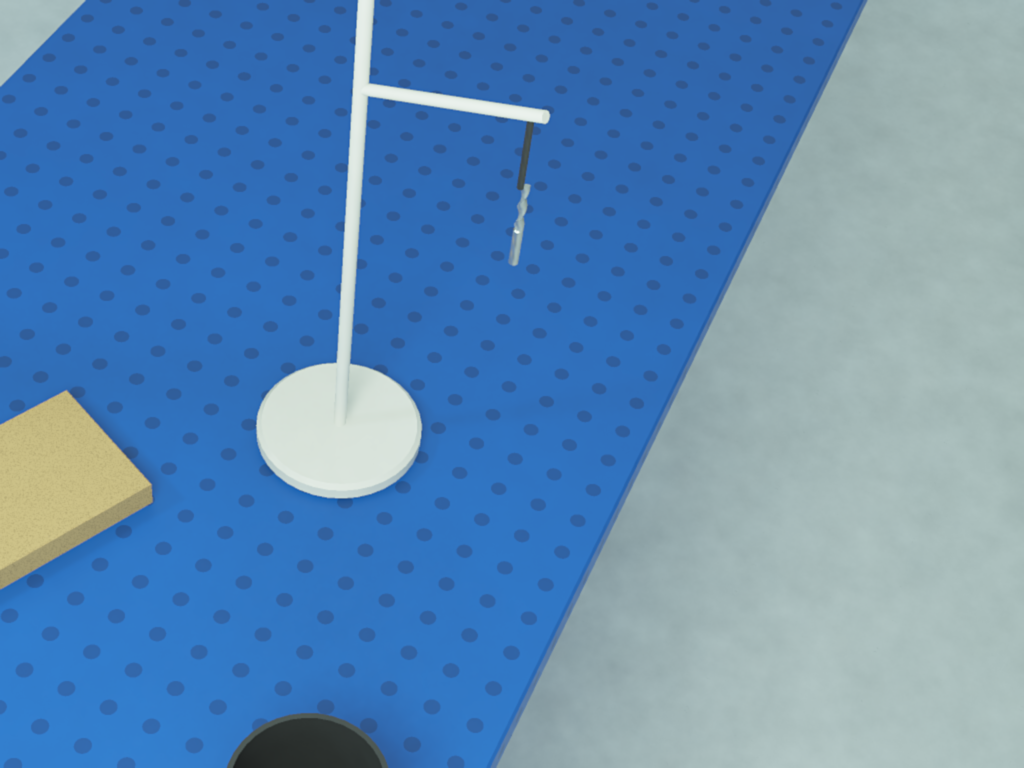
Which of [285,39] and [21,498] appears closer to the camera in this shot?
[21,498]

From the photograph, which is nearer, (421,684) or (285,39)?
(421,684)

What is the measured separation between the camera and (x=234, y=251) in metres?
1.309

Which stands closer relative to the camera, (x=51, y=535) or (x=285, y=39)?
(x=51, y=535)

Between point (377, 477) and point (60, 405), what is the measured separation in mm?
208

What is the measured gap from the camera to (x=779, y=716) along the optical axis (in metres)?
1.837

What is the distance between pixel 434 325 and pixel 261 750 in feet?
1.313

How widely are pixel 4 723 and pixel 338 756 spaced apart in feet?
0.673

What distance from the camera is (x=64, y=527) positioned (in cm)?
111.5

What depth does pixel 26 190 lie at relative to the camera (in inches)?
52.20

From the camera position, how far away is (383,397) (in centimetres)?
121.8

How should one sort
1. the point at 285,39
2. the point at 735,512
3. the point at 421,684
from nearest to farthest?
the point at 421,684
the point at 285,39
the point at 735,512

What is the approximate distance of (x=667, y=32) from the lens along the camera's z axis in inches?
60.14

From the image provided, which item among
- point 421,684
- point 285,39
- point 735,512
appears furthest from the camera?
point 735,512

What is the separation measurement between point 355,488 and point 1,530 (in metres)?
0.218

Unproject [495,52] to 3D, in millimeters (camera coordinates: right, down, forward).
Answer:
(-13, -268, 1486)

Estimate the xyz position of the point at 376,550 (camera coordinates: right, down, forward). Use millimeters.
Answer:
(-85, 105, 1155)

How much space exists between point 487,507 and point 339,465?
99 mm

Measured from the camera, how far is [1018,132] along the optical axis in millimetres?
2475

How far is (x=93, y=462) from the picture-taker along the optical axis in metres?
1.150

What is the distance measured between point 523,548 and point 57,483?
29.4 centimetres

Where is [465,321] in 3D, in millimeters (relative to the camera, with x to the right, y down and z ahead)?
(-33, -44, 1290)

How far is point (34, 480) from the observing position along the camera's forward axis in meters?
1.136
